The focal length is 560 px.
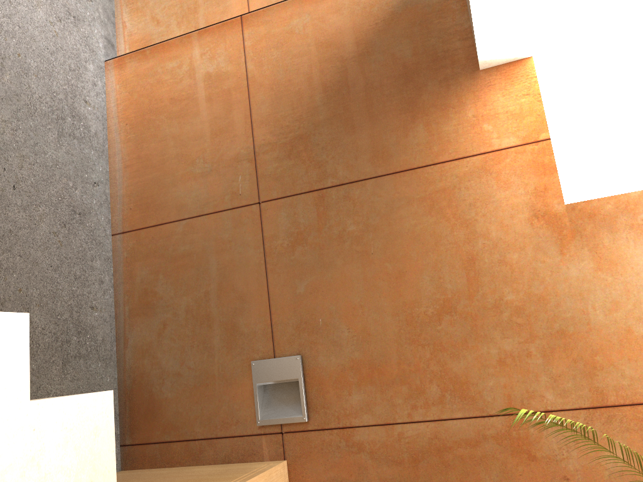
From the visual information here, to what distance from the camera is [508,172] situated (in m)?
2.12

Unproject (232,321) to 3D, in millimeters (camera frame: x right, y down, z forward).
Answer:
(-386, 348, 2401)

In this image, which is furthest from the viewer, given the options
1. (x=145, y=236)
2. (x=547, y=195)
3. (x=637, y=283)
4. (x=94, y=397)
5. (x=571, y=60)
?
(x=145, y=236)

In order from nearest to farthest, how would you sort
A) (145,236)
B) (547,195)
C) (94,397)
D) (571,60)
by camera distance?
1. (94,397)
2. (547,195)
3. (571,60)
4. (145,236)

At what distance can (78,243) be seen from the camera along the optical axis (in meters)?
2.47

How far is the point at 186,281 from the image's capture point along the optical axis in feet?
8.24

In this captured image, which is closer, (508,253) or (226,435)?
(508,253)

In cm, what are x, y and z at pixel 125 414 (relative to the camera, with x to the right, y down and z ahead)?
(-88, 78, 250)

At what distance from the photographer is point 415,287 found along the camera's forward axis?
7.10ft

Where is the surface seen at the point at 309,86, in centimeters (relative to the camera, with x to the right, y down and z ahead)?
(-5, -68, 246)

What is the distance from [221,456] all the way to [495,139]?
170 centimetres

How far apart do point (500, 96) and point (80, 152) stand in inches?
73.7

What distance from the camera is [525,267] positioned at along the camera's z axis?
2.04 meters

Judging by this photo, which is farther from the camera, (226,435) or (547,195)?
(226,435)

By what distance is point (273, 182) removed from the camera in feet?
8.01

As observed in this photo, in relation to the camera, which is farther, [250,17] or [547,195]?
[250,17]

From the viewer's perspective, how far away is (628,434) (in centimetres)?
185

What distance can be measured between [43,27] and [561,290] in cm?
245

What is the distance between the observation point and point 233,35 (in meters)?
2.64

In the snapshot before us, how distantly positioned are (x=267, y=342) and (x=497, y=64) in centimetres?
146

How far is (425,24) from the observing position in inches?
91.5

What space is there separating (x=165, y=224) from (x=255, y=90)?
747mm

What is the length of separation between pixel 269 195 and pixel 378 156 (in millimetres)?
510
